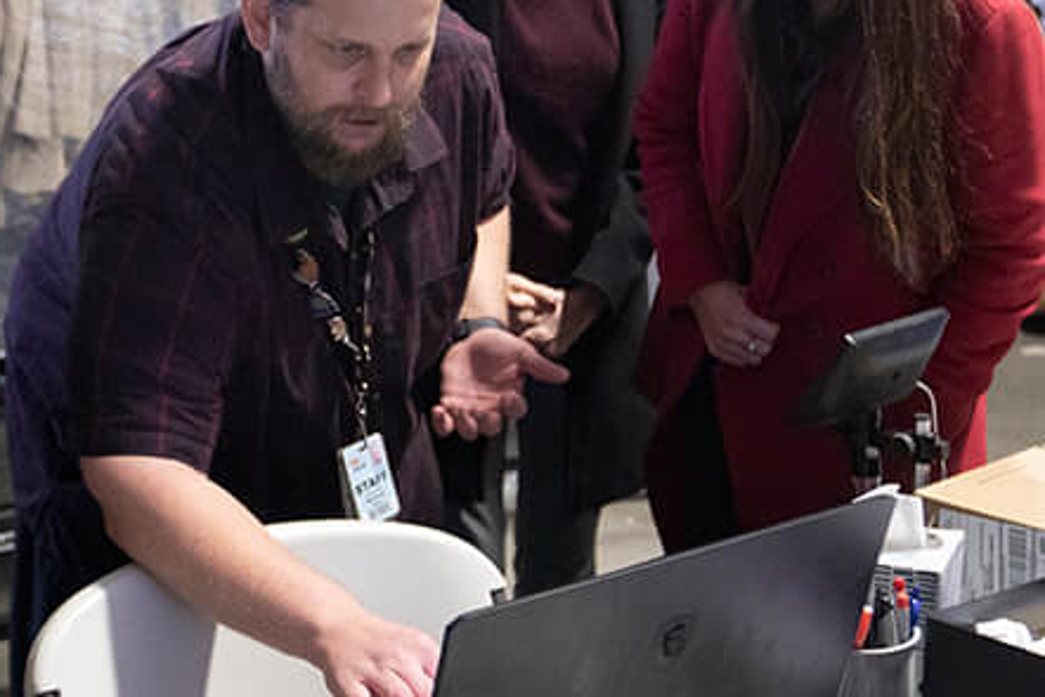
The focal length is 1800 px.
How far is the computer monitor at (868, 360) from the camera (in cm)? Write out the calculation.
Edge pixels: (810, 419), (944, 310)
Real size ≈ 16.0 cm
Apparent size = √((944 − 810)² + (419 − 310)²) = 173 px
Distance = focal length × real size ÷ apparent size = 1800 × 16.0 ÷ 173 = 166.5 cm
